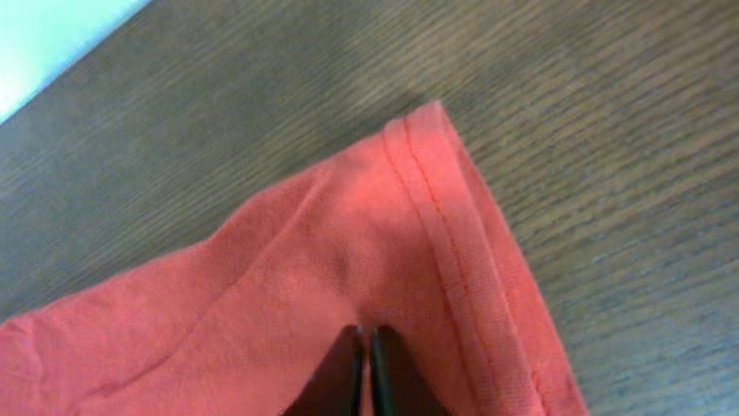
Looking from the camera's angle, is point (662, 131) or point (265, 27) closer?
point (662, 131)

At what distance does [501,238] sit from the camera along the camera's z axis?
9.4 centimetres

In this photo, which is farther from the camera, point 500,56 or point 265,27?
point 265,27

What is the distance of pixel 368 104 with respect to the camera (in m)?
0.112

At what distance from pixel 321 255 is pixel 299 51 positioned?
67 mm

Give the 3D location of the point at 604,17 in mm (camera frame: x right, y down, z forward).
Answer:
(60, -48, 94)

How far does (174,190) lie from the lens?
0.133m

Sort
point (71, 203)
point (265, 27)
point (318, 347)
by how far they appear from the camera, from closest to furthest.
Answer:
1. point (318, 347)
2. point (265, 27)
3. point (71, 203)

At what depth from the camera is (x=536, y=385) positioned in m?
0.087

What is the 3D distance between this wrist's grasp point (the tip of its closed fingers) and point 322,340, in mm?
17

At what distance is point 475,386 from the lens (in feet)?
0.297

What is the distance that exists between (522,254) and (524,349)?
0.074 feet

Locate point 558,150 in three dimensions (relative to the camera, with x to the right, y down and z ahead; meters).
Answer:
(0.048, -0.014, 0.093)

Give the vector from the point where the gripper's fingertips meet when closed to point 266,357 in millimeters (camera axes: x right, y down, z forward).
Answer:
(-30, 10, 17)

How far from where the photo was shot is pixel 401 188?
102mm

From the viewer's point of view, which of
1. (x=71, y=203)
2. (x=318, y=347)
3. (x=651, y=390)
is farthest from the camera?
(x=71, y=203)

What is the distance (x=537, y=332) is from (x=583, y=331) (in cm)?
1.0

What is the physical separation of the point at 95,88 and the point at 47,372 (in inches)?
4.47

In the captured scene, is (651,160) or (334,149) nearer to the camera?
(651,160)

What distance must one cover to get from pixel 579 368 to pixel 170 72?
161 mm

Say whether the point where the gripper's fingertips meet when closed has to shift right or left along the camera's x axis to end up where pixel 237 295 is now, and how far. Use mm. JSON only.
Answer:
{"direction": "left", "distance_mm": 40}

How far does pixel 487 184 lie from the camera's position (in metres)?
0.098

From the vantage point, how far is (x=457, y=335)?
0.093 meters

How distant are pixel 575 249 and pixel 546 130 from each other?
30mm

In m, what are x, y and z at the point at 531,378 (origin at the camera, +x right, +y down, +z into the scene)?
(0.039, 0.040, 0.087)

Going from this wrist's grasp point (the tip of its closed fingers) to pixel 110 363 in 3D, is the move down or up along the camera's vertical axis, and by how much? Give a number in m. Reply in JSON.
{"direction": "down", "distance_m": 0.021}

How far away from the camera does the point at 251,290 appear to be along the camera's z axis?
11.5cm
